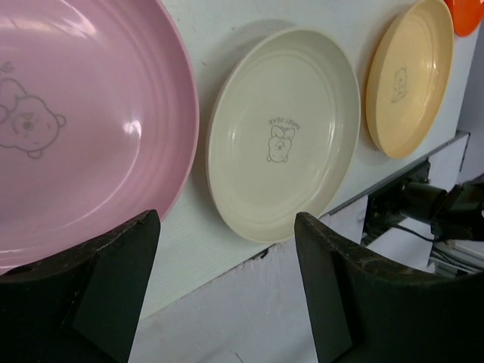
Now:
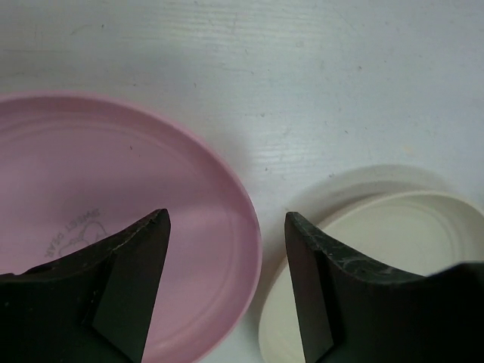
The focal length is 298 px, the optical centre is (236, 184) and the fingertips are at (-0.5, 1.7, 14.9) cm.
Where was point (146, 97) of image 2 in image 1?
out of view
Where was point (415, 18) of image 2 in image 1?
out of view
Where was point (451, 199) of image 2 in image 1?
[312, 32]
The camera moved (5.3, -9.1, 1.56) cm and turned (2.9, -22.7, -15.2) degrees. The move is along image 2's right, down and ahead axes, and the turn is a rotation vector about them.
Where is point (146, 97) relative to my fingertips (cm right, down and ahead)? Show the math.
Same point in image 1: out of view, so can't triangulate
Depth ≈ 16.1 cm
Right of the camera = (x - centre x) * depth / focal length = (146 - 236) * 16.1 / 298 = -4.9 cm
Down from the camera = (y - centre y) * depth / focal length = (97 - 184) * 16.1 / 298 = -4.7 cm
From the fingertips = (right, down, depth) - fingertips = (-4.9, -4.7, 16.1) - (-0.5, 1.7, 14.9) = (-4.4, -6.4, 1.2) cm
Between the fingers? no
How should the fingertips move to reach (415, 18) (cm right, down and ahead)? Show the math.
Same point in image 1: out of view, so can't triangulate
Depth ≈ 17.2 cm
Right of the camera ≈ 10.5 cm
Down from the camera ≈ -9.7 cm
From the fingertips = (right, down, depth) - fingertips = (10.5, -9.7, 17.2) - (-0.5, 1.7, 14.9) = (11.0, -11.4, 2.3) cm
Between the fingers? no
